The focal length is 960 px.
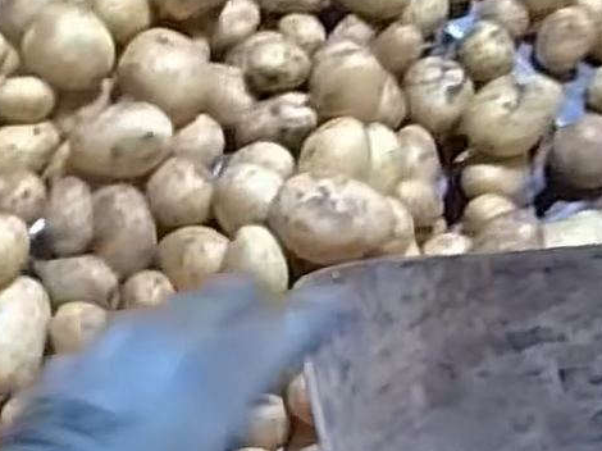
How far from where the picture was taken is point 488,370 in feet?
1.426

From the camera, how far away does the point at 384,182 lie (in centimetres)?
58.1

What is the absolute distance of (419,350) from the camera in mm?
419

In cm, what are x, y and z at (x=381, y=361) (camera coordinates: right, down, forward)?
(3.2, 5.6, 40.9)

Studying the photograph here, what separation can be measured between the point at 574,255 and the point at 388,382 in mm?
102

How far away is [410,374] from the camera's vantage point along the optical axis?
16.46 inches

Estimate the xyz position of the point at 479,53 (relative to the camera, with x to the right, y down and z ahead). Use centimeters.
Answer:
(11.3, -11.2, 65.9)

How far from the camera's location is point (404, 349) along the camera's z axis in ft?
1.366

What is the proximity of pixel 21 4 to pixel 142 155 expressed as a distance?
131mm

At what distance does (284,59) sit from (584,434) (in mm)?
271

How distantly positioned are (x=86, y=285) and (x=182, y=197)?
7.2cm

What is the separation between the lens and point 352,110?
0.580 m

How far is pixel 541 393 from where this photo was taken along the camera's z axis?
1.460 ft

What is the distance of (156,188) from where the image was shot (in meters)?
0.530

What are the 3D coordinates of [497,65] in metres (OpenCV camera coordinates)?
(0.123, -0.103, 0.654)

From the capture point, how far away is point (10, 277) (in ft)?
1.582

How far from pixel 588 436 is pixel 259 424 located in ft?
0.641
